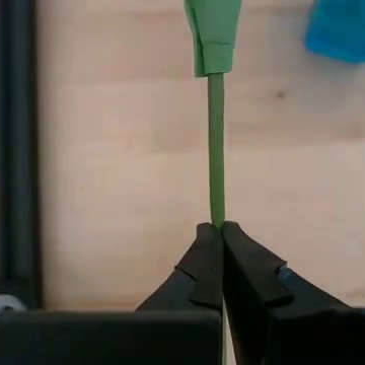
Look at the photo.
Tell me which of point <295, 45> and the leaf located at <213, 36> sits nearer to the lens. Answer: the leaf located at <213, 36>
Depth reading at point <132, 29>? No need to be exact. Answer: around 206 millimeters
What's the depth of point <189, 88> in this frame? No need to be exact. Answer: around 202 millimeters
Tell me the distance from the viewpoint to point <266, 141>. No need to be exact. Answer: around 199 millimeters
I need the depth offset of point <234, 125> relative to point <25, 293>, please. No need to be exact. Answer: around 31 millimeters
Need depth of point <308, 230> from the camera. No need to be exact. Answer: around 192 millimeters
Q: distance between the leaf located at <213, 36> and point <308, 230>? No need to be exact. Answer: around 144 millimeters
